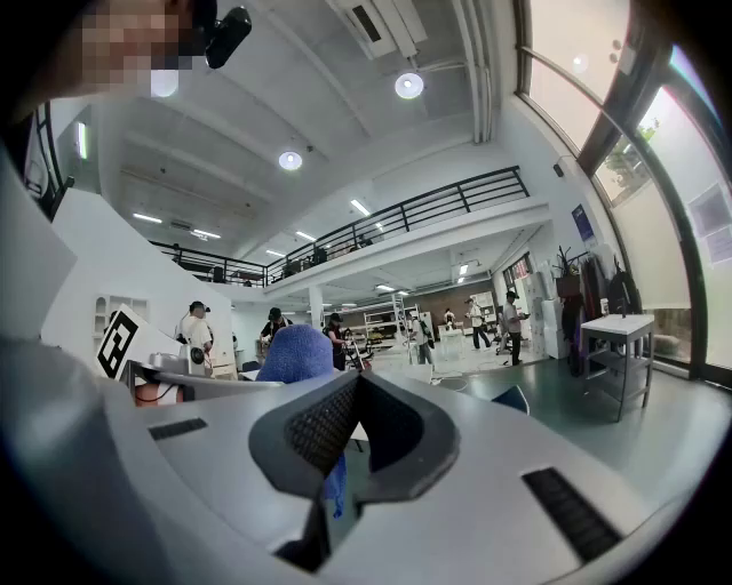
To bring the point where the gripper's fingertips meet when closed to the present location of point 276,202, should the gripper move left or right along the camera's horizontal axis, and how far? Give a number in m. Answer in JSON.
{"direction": "left", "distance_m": 3.152}

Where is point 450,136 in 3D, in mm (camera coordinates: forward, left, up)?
(3089, -2107, 3617)

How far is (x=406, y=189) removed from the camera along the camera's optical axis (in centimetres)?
382.6

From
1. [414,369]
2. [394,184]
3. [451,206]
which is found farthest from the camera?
[394,184]

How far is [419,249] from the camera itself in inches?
123.83

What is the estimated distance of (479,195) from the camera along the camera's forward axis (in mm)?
2824

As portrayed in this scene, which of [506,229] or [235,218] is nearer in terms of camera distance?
[506,229]

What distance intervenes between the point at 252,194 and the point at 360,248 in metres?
4.507

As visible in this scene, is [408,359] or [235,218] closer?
[408,359]

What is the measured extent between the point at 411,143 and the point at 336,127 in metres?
1.919

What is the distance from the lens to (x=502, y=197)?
2589 millimetres

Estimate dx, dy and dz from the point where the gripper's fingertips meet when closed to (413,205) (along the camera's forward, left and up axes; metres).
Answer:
(3.438, -1.137, 1.861)

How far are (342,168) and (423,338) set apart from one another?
202.96 inches

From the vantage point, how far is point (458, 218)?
108.09 inches

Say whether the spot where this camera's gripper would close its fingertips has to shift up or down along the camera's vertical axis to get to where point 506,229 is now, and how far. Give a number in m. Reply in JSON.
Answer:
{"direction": "up", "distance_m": 1.042}

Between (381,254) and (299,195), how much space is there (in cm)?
370.3

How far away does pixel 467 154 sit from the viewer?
3.048 m

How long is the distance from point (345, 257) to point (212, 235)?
709.5 cm

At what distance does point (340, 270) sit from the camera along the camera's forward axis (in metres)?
3.976

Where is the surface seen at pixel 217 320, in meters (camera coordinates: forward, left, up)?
(2.841, 2.949, -0.709)

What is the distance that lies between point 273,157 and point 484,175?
5.296 meters

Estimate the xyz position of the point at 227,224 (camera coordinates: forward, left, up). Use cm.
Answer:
(589.5, 573.2, 259.1)

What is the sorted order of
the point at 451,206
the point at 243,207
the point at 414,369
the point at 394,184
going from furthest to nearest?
the point at 243,207, the point at 394,184, the point at 451,206, the point at 414,369

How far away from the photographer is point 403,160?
3.621 metres

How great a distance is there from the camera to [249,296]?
16.101ft

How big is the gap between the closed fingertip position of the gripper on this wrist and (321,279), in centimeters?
426.0

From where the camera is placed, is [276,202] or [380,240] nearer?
[380,240]
